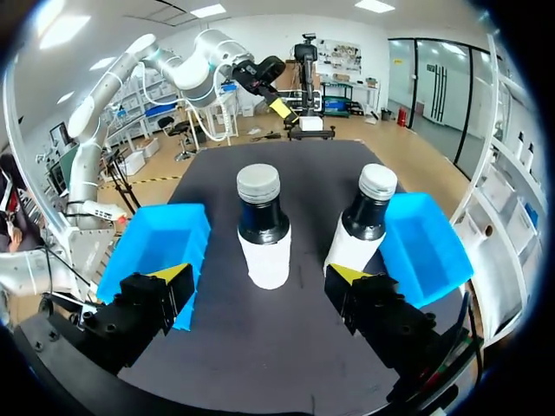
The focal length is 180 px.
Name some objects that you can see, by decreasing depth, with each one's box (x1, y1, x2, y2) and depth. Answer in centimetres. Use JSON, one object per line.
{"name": "white storage bin", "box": [242, 106, 254, 117], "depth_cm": 357.0}
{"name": "cardboard box", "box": [333, 74, 350, 81], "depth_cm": 321.5}
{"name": "blue plastic bin", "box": [145, 103, 177, 117], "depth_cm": 314.6}
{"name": "white storage bin", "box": [124, 97, 139, 111], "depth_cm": 308.7}
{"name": "white storage bin", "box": [147, 88, 162, 99], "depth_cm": 302.7}
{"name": "white storage bin", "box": [160, 83, 174, 95], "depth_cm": 301.7}
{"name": "cardboard box", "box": [275, 61, 321, 91], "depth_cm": 301.4}
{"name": "white shelving rack", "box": [102, 74, 178, 146], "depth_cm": 298.8}
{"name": "red fire extinguisher", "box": [397, 107, 407, 127], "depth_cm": 295.4}
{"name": "white storage bin", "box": [138, 138, 160, 158], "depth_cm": 255.7}
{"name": "white storage bin", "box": [119, 151, 146, 176], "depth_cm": 217.5}
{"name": "office chair", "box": [158, 116, 196, 161], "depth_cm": 211.2}
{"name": "blue plastic bin", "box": [97, 204, 211, 330], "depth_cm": 35.2}
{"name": "black bottle", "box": [237, 164, 290, 245], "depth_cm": 17.8}

